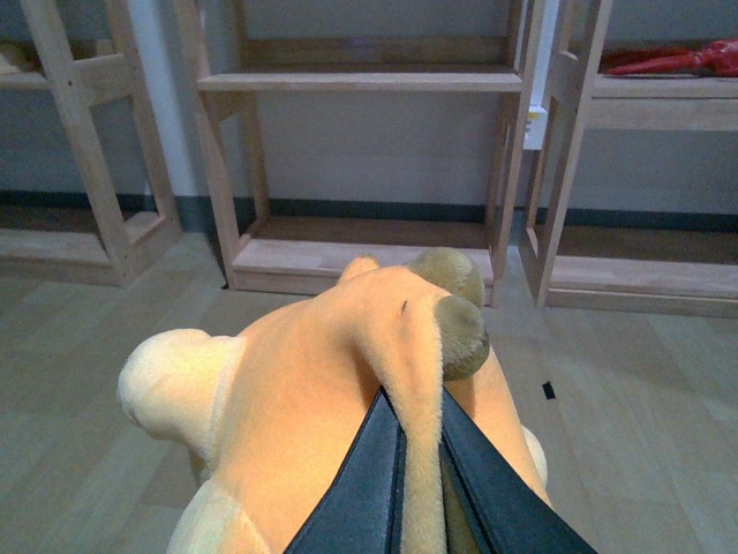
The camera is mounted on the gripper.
Would you say the soft orange-yellow plush animal seen at column 334, row 427 sits under 0.27 metres away from the camera? Yes
If you measured from the camera, would pixel column 581, row 442 or pixel column 46, row 315 be closer? Pixel column 581, row 442
Give the depth of pixel column 148, row 126 relative to the camera. 1.207 metres
Compared with pixel column 514, row 291, is pixel column 608, row 431 farther from the camera? No
Estimate the camera's range to pixel column 358, row 438. 0.075 metres
I need to know: is pixel column 311, row 438 over 0.05 metres from the camera? Yes
How much is the distance from pixel column 608, row 431 to the soft orange-yellow plush animal seen at column 334, row 427? 0.801 metres
